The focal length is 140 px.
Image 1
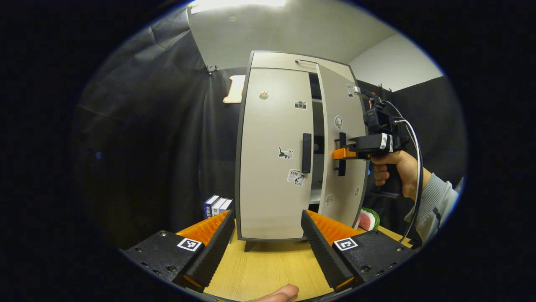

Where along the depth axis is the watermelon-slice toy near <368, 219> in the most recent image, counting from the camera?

53 centimetres

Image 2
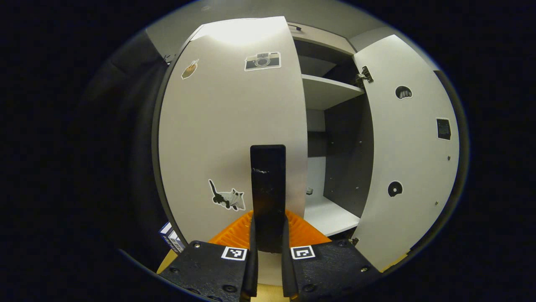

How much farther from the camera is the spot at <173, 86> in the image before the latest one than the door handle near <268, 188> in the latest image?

35 centimetres

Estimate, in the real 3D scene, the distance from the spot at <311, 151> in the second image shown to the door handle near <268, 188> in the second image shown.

47 centimetres

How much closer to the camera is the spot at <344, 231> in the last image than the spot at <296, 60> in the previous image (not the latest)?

11 centimetres

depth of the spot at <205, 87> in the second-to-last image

88 centimetres

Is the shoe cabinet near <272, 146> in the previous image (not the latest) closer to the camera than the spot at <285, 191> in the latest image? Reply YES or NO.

NO

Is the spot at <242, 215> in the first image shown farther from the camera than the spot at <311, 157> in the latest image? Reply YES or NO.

NO

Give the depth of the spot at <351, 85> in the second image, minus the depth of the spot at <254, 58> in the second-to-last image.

-16 centimetres

